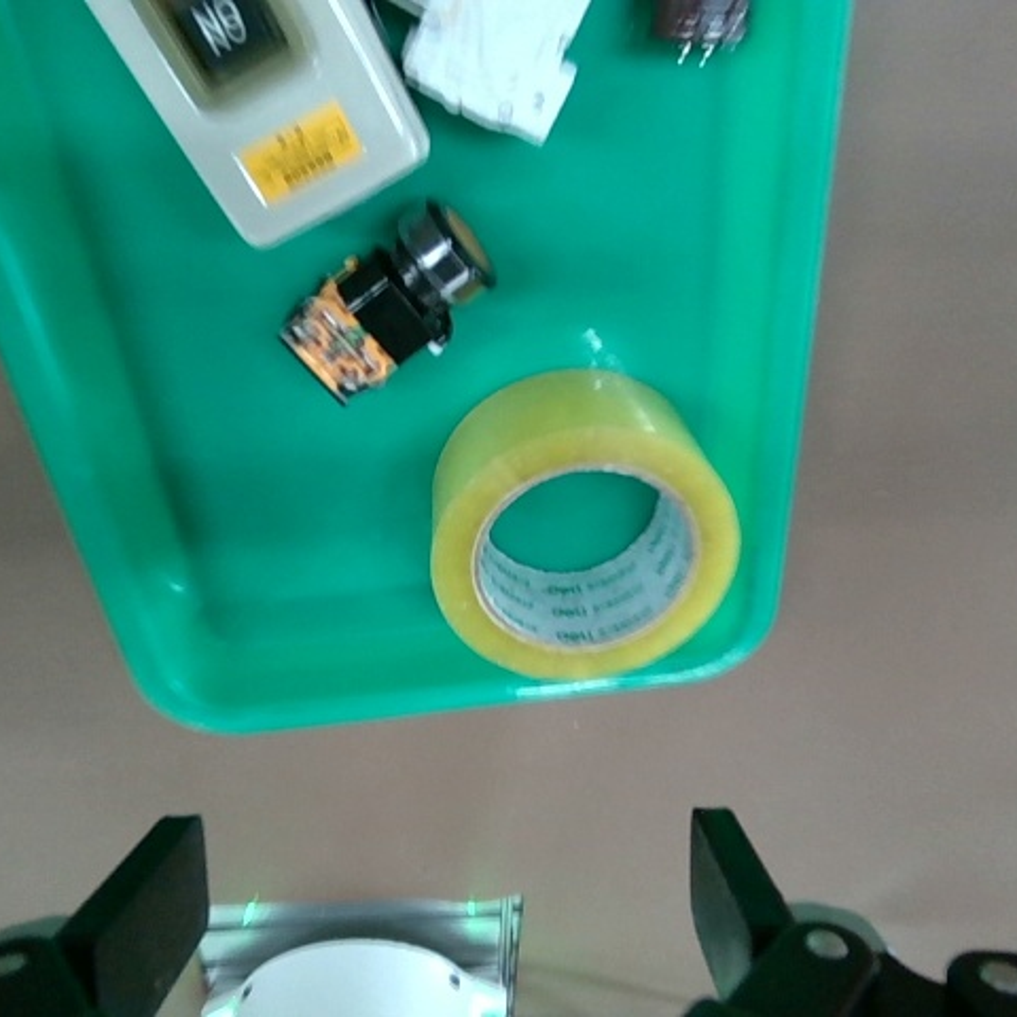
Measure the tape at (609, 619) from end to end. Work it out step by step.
Real size ≈ 11.7 cm
Endpoints: (585, 371), (585, 676)
Apparent size = 676 - 371 = 305 px
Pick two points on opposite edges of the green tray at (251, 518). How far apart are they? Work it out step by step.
Real size ≈ 26.2 cm
Endpoints: (7, 366), (806, 366)
Apparent size = 806 - 7 = 799 px
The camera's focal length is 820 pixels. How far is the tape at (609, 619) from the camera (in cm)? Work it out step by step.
Distance from the camera = focal length * real size / apparent size = 820 * 11.7 / 305 = 31.5 cm
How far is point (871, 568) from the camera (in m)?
0.357
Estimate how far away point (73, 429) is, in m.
0.269
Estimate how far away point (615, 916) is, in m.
0.487
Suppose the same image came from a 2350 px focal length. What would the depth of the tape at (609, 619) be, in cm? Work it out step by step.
Distance from the camera = focal length * real size / apparent size = 2350 * 11.7 / 305 = 90.1 cm
